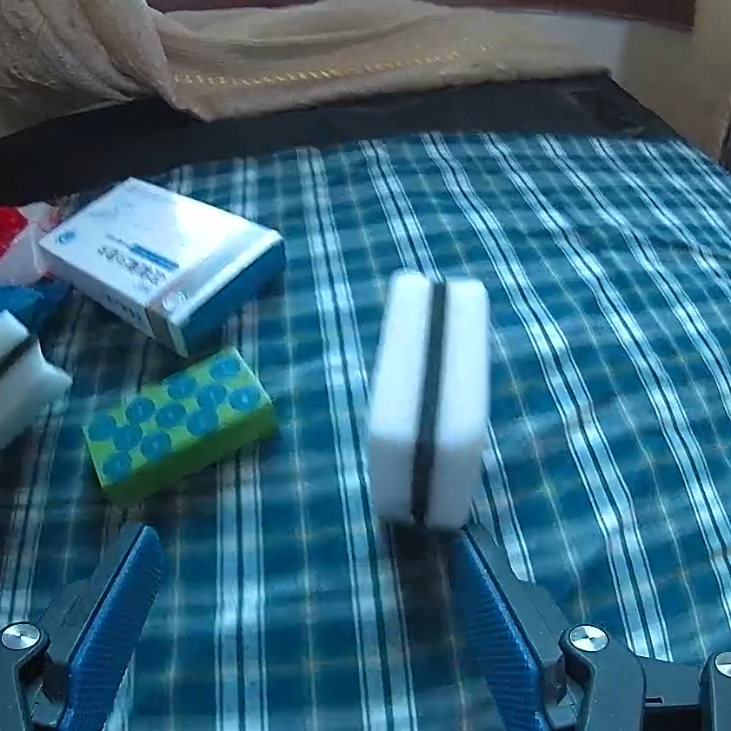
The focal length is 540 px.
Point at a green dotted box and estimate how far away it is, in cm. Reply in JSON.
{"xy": [183, 422], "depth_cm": 16.4}
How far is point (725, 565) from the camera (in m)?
0.121
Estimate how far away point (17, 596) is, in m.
0.146
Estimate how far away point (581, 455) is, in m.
0.154
